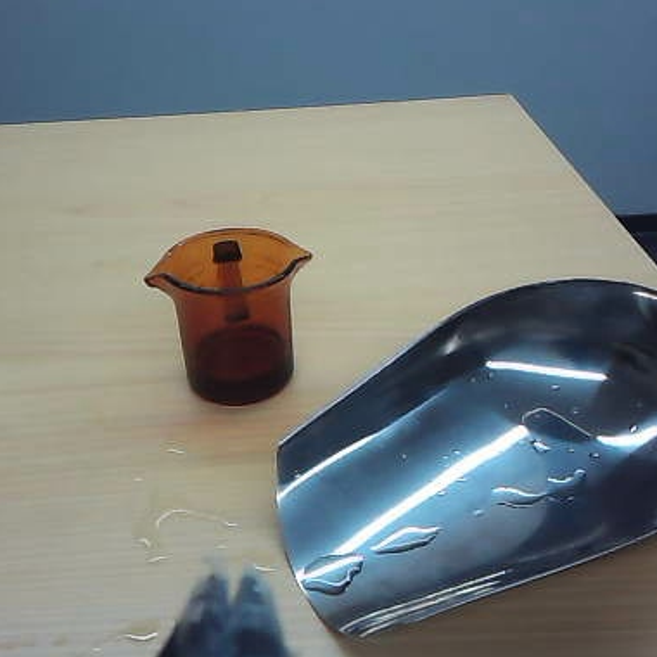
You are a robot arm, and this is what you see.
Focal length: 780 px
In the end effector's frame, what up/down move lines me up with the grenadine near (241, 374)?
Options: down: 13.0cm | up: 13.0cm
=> down: 13.0cm
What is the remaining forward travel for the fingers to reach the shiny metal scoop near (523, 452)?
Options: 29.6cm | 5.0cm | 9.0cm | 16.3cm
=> 16.3cm
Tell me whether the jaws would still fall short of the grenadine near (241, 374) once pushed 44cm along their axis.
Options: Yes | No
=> No
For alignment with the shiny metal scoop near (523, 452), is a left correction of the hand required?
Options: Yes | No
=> No
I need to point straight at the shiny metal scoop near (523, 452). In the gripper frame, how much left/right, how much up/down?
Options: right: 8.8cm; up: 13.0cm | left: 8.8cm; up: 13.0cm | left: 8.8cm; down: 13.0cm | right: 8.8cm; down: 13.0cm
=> right: 8.8cm; down: 13.0cm
